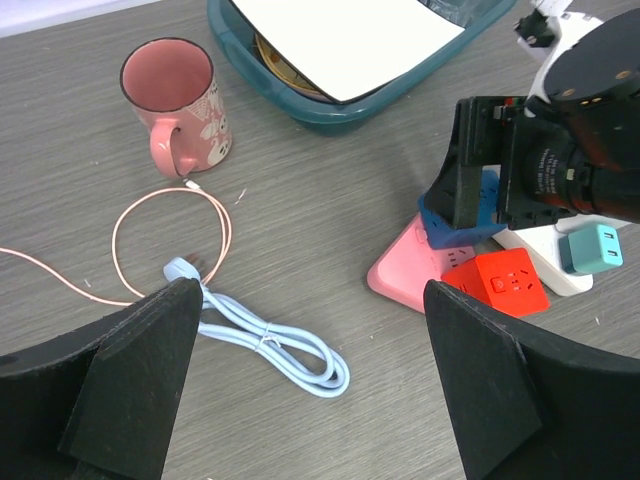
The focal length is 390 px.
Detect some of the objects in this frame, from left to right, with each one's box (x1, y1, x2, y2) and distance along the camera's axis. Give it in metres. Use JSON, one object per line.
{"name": "pink mug", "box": [120, 38, 232, 178], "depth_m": 0.399}
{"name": "light blue cable", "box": [163, 257, 350, 398], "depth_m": 0.370}
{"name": "teal plastic bin", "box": [207, 0, 516, 136], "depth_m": 0.424}
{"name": "white board", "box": [231, 0, 464, 102], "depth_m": 0.433}
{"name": "pink block", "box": [367, 215, 475, 313], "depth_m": 0.386}
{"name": "red block", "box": [442, 248, 550, 317], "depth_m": 0.338}

